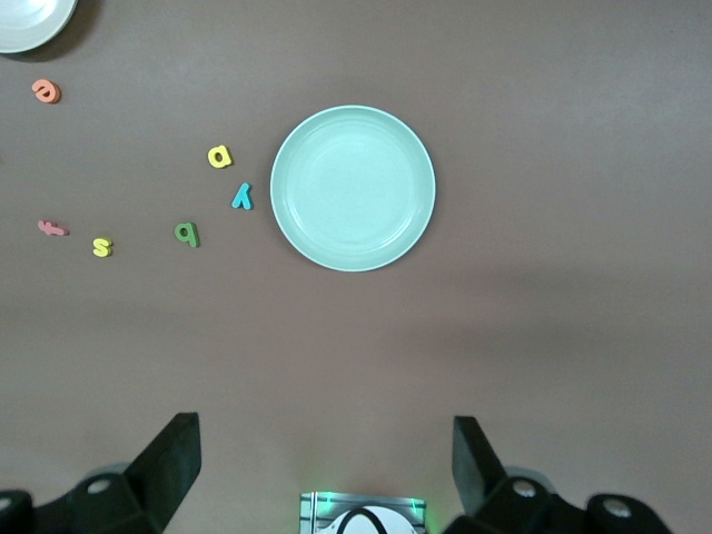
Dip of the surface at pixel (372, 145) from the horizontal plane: 4°
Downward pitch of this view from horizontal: 75°
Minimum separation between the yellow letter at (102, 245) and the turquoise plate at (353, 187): 221 mm
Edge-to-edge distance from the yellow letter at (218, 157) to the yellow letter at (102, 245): 169 mm
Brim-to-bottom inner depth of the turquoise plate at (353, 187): 21 mm
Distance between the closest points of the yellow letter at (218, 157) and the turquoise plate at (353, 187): 57 mm
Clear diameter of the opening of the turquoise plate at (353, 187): 189 mm
